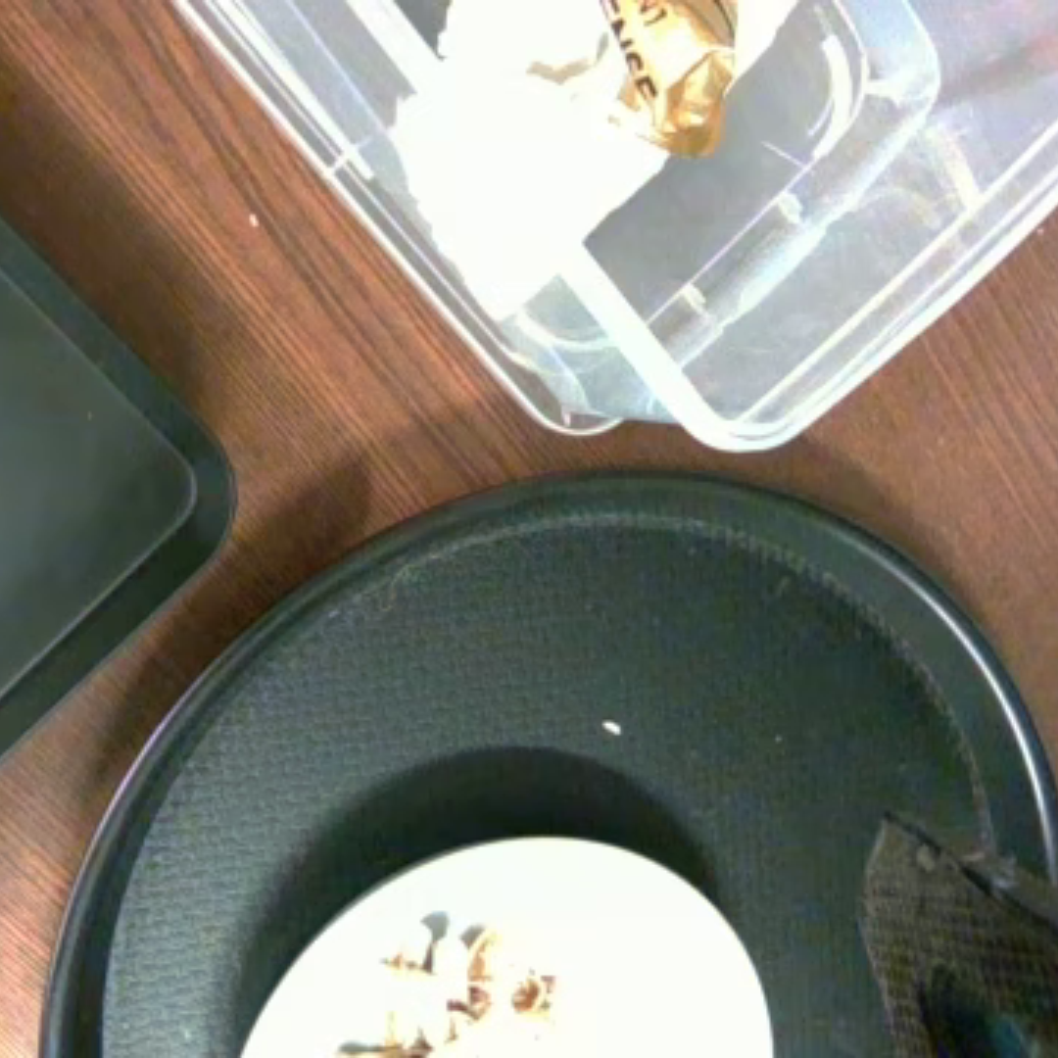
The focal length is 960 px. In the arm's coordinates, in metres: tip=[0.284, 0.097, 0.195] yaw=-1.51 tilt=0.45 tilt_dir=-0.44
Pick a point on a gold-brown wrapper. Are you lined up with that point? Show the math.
Gold-brown wrapper: at (674, 54)
Where the gripper would land: (254, 598)
Gap right in the picture ≈ 0.112 m
Gap up in the picture ≈ 0.157 m
Picture right, in the arm's axes = (cos(yaw), sin(yaw)) = (cos(-1.51), sin(-1.51)) = (0.061, -0.998)
Picture up, in the arm's axes = (-sin(yaw), cos(yaw)) = (0.998, 0.061)
Move = gap right · picture right + gap up · picture up = 0.112 · (0.061, -0.998) + 0.157 · (0.998, 0.061) = (0.164, -0.102) m
New position = tip + move = (0.284, 0.097) + (0.164, -0.102) = (0.448, -0.005) m
Distance to move = √(0.164² + (-0.102)²) = 0.193 m
Lined up (within 0.02 m)? 0.193 ≥ 0.02, so no
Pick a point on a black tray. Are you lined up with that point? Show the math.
Black tray: at (633, 662)
Where the gripper would land: (254, 598)
Gap right in the picture ≈ 0.127 m
Gap up in the picture ≈ -0.025 m
Picture right, in the arm's axes = (cos(yaw), sin(yaw)) = (cos(-1.51), sin(-1.51)) = (0.061, -0.998)
Picture up, in the arm's axes = (-sin(yaw), cos(yaw)) = (0.998, 0.061)
Move = gap right · picture right + gap up · picture up = 0.127 · (0.061, -0.998) + (-0.025) · (0.998, 0.061) = (-0.017, -0.128) m
New position = tip + move = (0.284, 0.097) + (-0.017, -0.128) = (0.267, -0.031) m
Distance to move = √((-0.017)² + (-0.128)²) = 0.129 m
Lined up (within 0.02 m)? 0.129 ≥ 0.02, so no
